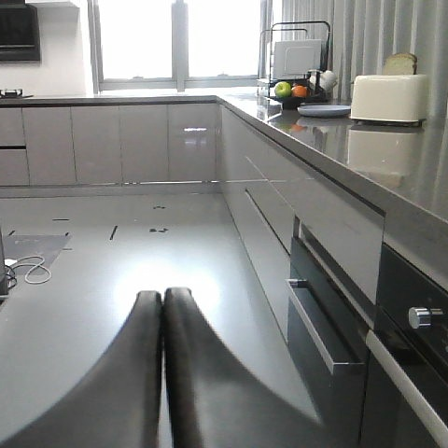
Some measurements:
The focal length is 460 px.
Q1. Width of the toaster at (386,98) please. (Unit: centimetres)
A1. about 14.5 cm

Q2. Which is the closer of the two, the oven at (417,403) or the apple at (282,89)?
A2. the oven

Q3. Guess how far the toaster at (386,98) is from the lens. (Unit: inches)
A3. about 58.2 in

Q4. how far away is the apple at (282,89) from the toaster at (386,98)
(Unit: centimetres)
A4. about 78.3 cm

